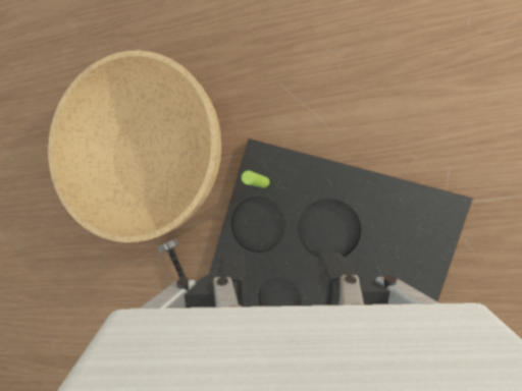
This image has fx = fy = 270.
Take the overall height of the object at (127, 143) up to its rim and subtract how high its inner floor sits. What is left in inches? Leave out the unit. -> 1.7
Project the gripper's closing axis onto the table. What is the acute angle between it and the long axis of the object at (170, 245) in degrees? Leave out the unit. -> 64
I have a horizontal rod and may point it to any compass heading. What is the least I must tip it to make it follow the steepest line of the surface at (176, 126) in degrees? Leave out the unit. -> 0
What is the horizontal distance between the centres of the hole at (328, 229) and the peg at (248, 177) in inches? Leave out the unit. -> 2.8
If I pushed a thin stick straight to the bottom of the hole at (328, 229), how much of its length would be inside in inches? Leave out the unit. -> 0.3
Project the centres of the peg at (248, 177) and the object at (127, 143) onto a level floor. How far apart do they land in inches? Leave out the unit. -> 4.7
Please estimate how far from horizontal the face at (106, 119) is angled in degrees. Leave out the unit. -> 38
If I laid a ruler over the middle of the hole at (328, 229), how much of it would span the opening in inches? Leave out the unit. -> 2.1
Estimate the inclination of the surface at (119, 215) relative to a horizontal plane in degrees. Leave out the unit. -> 47
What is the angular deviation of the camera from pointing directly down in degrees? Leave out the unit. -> 12
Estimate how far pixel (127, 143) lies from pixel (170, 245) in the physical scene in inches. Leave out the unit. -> 4.7
